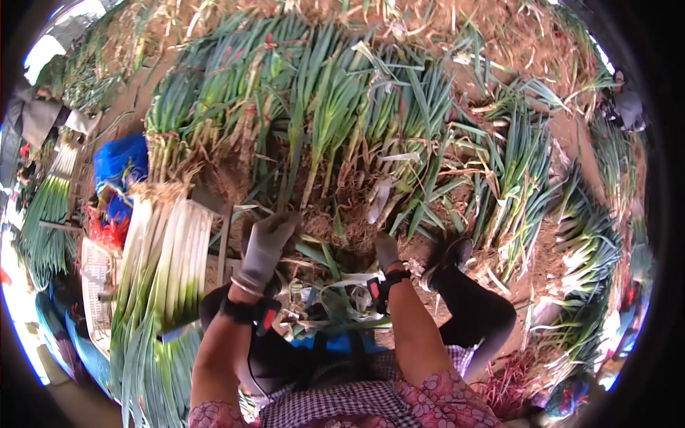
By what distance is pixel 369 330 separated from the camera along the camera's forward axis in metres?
0.666

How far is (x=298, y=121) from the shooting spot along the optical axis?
0.725 meters

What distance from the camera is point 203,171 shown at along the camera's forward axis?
711 mm

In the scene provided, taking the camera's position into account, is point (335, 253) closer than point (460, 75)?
Yes

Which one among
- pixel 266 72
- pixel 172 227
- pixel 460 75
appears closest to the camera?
pixel 172 227

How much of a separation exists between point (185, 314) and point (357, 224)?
57.4 cm

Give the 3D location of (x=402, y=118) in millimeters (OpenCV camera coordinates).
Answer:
(276, -326, 741)

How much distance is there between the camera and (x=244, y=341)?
0.285 m

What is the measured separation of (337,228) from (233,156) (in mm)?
411

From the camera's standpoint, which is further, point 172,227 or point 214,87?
point 214,87

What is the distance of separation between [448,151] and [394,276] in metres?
0.601

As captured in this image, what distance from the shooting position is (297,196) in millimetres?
724

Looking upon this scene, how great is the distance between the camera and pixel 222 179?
2.420 feet

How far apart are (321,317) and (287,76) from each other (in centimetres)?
88.6

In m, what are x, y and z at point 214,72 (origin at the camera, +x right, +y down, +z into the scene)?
(-0.502, -0.586, 0.735)

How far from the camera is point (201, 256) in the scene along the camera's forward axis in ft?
1.714

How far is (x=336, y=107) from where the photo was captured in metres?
0.688

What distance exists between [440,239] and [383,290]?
0.412m

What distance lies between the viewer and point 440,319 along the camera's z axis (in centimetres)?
65.2

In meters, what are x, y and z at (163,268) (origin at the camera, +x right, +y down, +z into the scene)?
(-0.373, 0.142, 0.377)

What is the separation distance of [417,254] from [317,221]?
0.368m

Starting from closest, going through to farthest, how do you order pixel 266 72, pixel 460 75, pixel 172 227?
pixel 172 227 < pixel 266 72 < pixel 460 75

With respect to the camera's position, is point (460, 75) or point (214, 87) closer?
point (214, 87)
